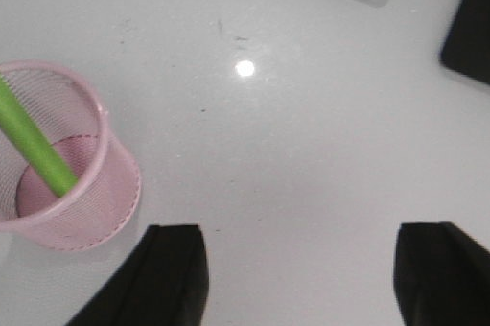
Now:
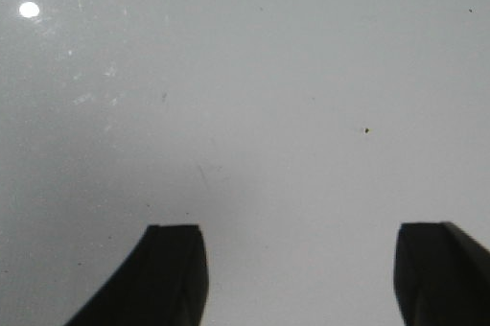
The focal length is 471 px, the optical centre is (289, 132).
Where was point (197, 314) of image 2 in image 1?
on the gripper
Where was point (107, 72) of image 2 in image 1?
out of view
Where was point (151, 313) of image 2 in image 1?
on the gripper
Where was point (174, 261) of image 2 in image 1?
on the gripper
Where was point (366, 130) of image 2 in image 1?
out of view
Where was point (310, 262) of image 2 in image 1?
out of view
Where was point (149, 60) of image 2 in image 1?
out of view
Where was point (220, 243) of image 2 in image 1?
out of view
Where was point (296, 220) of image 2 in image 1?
out of view
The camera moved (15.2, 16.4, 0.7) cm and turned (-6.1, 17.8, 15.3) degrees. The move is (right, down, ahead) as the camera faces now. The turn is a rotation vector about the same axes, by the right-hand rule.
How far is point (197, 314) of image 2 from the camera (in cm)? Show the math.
Match in image 1: it moves with the camera, so can't triangulate
Depth ≈ 10.0 cm
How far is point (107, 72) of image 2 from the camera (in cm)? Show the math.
Match in image 1: out of view, so can't triangulate
Depth ≈ 32.1 cm
